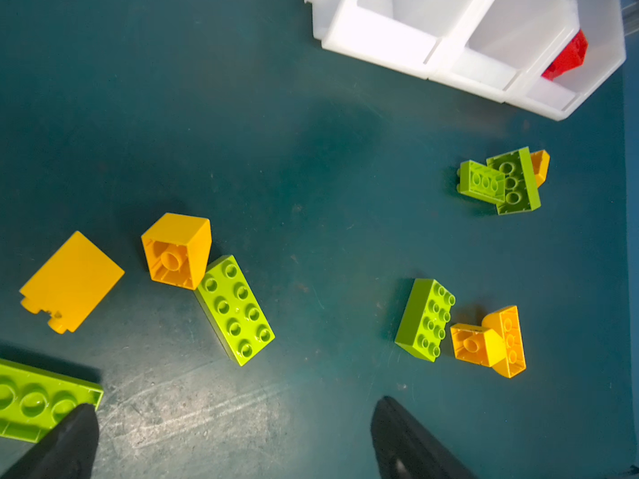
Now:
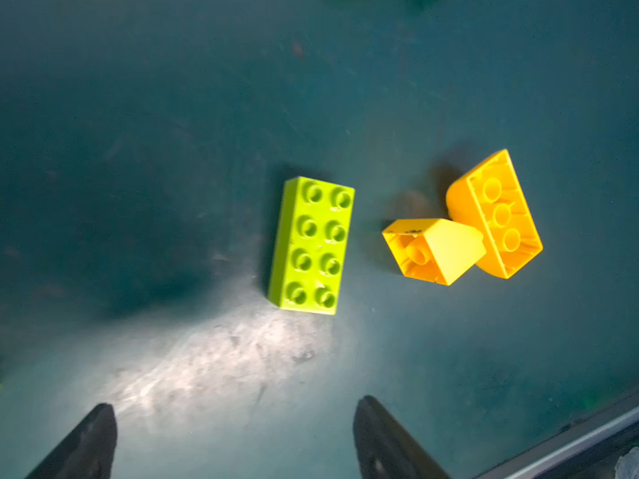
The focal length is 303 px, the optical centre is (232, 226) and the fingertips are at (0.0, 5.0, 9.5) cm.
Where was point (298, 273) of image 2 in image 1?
[425, 330]
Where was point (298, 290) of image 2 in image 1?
[423, 339]
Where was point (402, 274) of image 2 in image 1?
[455, 356]
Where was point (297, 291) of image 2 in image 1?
[423, 339]
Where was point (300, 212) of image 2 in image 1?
[431, 297]
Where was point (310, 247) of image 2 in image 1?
[432, 318]
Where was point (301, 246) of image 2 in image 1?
[428, 315]
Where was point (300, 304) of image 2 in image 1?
[422, 348]
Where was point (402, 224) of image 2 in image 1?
[464, 325]
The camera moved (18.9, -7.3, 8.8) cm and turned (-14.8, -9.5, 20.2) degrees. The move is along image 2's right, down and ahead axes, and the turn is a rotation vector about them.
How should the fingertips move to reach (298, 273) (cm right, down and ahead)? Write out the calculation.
In image 1: (425, 330)
Lens distortion: small
Without the rotation = (425, 330) rotated by (14.8, 9.5, -20.2) degrees = (511, 169)
Shift in x = 511 - 298 = 213 px
Pixels from centre = 511 - 232 = 279 px
Depth = (focal length * move right - pixels from centre * move ahead) / shift = (303 * 18.9 - 279 * 8.8) / 213 = (5726.7 - 2455.2) / 213 = 3271.5 / 213 = 15.4 cm
Right of the camera ~ 3.4 cm
Down from the camera ~ 2.2 cm
From the fingertips = (right, down, depth) - fingertips = (3.4, 2.2, 15.4) - (0.0, 5.0, 9.5) = (3.4, -2.8, 5.9) cm
Is that point where the fingertips would close? no
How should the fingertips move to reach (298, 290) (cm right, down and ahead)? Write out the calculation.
In image 1: (423, 339)
Lens distortion: small
Without the rotation = (423, 339) rotated by (14.8, 9.5, -20.2) degrees = (510, 179)
Shift in x = 510 - 298 = 212 px
Pixels from centre = 510 - 232 = 278 px
Depth = (focal length * move right - pixels from centre * move ahead) / shift = (303 * 18.9 - 278 * 8.8) / 212 = (5726.7 - 2446.4) / 212 = 3280.3 / 212 = 15.5 cm
Right of the camera ~ 3.4 cm
Down from the camera ~ 3.1 cm
From the fingertips = (right, down, depth) - fingertips = (3.4, 3.1, 15.5) - (0.0, 5.0, 9.5) = (3.4, -1.9, 6.0) cm
Is that point where the fingertips would close? no
